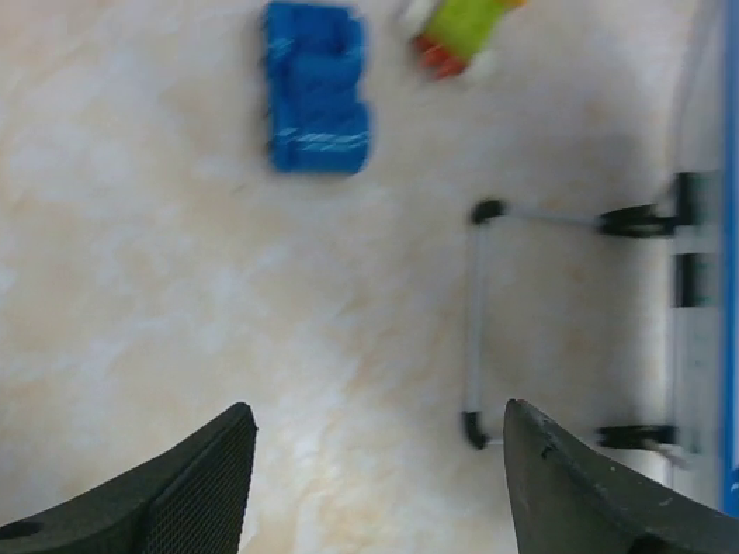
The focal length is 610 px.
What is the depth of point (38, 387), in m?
0.31
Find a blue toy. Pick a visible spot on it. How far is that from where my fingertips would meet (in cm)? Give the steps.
Where the fingertips would meet: pixel (379, 416), depth ≈ 14.9 cm
Blue toy: pixel (314, 31), depth ≈ 33.3 cm
Forward = object depth - fingertip depth = 33.3 - 14.9 = 18.4 cm
Right of the fingertips ≈ -3.6 cm
Down from the fingertips ≈ -18.8 cm
Distance = sqrt(forward^2 + right^2 + down^2) = sqrt(18.4^2 + (-3.6)^2 + (-18.8)^2) = 26.6 cm
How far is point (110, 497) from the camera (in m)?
0.09
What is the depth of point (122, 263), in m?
0.33
